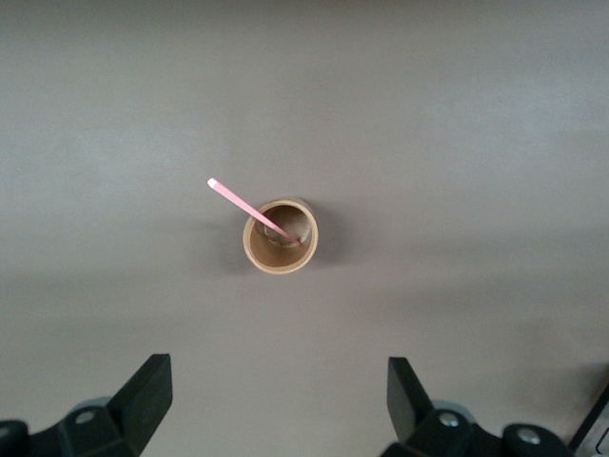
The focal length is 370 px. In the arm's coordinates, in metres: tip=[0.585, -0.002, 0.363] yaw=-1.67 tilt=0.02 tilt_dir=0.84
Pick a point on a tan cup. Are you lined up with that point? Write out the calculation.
Tan cup: pixel (278, 256)
Spot straight below the gripper: (299, 262)
Error right in the picture ≈ -0.029 m
Error up in the picture ≈ -0.003 m
Picture right, in the arm's axes = (cos(yaw), sin(yaw)) = (cos(-1.67), sin(-1.67)) = (-0.099, -0.995)
Picture up, in the arm's axes = (-sin(yaw), cos(yaw)) = (0.995, -0.099)
Move = error right × picture right + error up × picture up = -0.029 × (-0.099, -0.995) + (-0.003) × (0.995, -0.099) = (0.000, 0.029) m
Goal = tip + move = (0.585, -0.002) + (0.000, 0.029) = (0.585, 0.027) m
Distance to move = √(0.000² + 0.029²) = 0.029 m
Lined up (within 0.02 m)? 0.029 ≥ 0.02, so no
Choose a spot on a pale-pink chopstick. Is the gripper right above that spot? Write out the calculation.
Pale-pink chopstick: pixel (259, 214)
Spot straight below the gripper: (299, 262)
Error right in the picture ≈ -0.041 m
Error up in the picture ≈ 0.053 m
Picture right, in the arm's axes = (cos(yaw), sin(yaw)) = (cos(-1.67), sin(-1.67)) = (-0.099, -0.995)
Picture up, in the arm's axes = (-sin(yaw), cos(yaw)) = (0.995, -0.099)
Move = error right × picture right + error up × picture up = -0.041 × (-0.099, -0.995) + 0.053 × (0.995, -0.099) = (0.057, 0.036) m
Goal = tip + move = (0.585, -0.002) + (0.057, 0.036) = (0.642, 0.034) m
Distance to move = √(0.057² + 0.036²) = 0.067 m
Lined up (within 0.02 m)? 0.067 ≥ 0.02, so no
